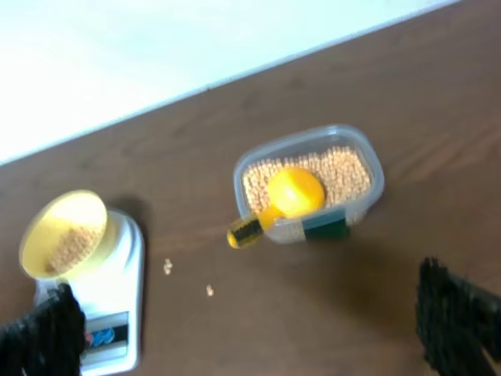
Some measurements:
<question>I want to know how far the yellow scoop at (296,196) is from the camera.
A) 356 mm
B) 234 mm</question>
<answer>A</answer>
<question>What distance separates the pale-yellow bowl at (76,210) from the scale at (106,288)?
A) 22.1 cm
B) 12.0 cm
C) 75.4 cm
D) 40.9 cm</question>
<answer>B</answer>
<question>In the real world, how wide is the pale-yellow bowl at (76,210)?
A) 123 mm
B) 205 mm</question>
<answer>A</answer>
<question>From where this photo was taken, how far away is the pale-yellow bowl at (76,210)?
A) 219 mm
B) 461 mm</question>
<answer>B</answer>
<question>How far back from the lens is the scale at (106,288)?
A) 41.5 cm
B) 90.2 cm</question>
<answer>A</answer>
